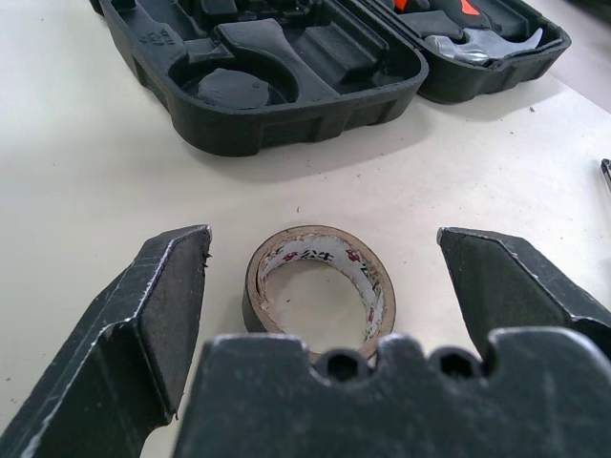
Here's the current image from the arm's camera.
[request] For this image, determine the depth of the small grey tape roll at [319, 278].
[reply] Approximately 13.1 cm.
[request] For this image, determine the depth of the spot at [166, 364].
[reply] Approximately 6.6 cm.
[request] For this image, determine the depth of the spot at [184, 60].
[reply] Approximately 16.8 cm.
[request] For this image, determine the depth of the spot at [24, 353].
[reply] Approximately 10.2 cm.
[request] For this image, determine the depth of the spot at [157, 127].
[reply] Approximately 16.6 cm.
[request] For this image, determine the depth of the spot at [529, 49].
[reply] Approximately 24.3 cm.
